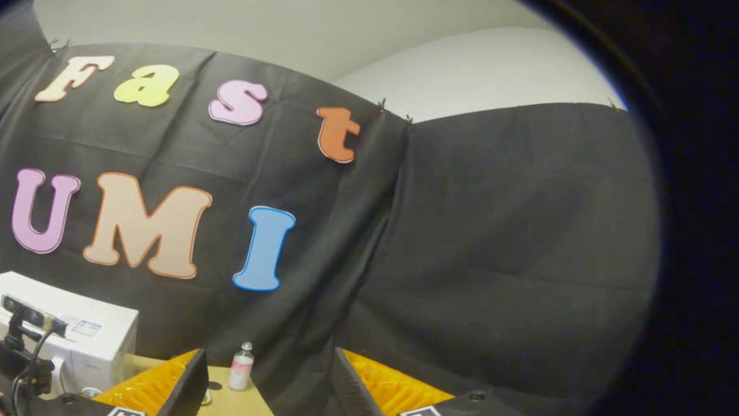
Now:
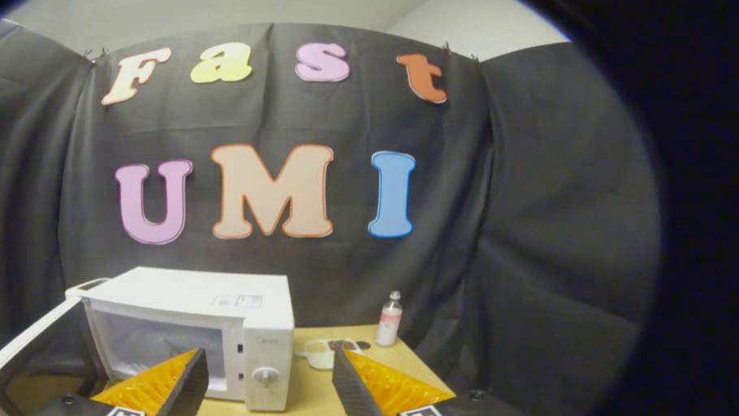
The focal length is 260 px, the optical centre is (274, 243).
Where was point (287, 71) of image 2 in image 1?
[200, 106]
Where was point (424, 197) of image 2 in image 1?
[297, 256]
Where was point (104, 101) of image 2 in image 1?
[37, 97]
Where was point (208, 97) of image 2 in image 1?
[118, 118]
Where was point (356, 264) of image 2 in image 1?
[213, 310]
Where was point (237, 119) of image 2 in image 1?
[134, 146]
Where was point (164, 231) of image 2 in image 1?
[43, 242]
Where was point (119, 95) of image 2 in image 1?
[51, 94]
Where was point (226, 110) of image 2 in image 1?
[128, 135]
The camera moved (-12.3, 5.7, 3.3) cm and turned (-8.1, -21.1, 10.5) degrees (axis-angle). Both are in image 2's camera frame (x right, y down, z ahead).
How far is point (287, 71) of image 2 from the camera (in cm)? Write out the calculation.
Same point in image 1: (200, 106)
Lens distortion: too large to triangulate
Depth ~ 70.1 cm
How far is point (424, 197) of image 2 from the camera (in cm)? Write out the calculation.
Same point in image 1: (297, 256)
Lens distortion: too large to triangulate
Depth ~ 79.1 cm
